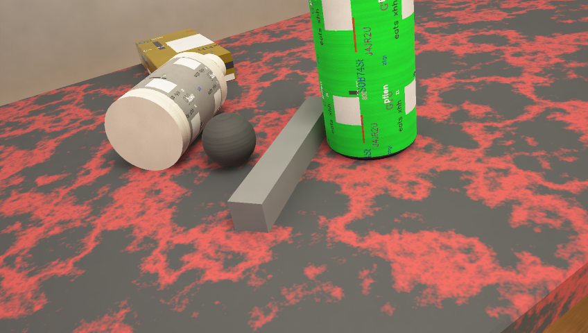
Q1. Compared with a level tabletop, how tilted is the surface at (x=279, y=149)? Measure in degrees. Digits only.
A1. 0

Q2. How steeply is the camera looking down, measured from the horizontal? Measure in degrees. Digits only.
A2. 30

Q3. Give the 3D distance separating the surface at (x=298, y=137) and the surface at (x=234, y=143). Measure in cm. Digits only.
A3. 4.5

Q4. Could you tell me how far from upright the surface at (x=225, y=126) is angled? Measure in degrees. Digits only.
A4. 54

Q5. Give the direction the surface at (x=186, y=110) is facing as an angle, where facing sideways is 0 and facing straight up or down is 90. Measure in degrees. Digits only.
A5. 17

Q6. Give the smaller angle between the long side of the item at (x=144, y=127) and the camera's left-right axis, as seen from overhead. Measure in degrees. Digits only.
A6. 78

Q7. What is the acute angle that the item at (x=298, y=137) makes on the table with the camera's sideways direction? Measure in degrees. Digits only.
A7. 70

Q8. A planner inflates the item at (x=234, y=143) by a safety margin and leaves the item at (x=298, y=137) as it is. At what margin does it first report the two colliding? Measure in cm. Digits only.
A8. 1.7

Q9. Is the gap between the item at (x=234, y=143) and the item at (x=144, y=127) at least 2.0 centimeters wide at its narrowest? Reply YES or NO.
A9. NO

